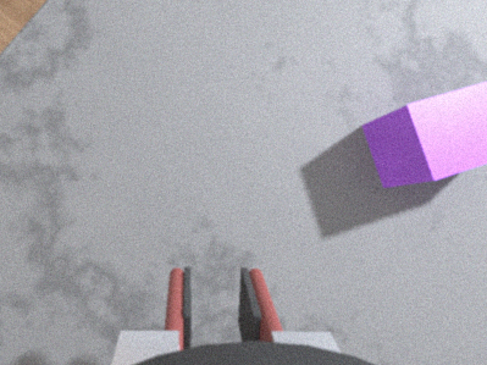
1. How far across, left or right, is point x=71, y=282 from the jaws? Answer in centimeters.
6 cm left, more or less.
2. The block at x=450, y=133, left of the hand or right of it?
Right, that's it.
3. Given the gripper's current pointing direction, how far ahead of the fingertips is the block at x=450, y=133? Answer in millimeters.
Around 47 mm to go.
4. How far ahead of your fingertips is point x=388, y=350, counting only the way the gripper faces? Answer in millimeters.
39 mm or so.
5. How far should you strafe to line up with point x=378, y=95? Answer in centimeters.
Roughly 9 cm right for point x=378, y=95.
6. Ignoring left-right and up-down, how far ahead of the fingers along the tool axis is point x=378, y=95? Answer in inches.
About 4 in.
